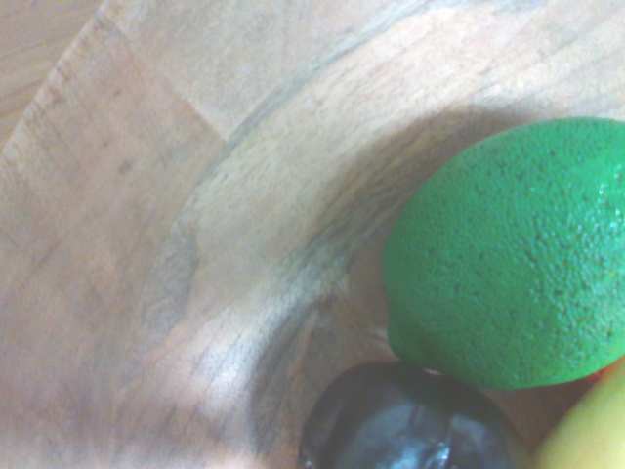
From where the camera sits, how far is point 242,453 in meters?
0.162
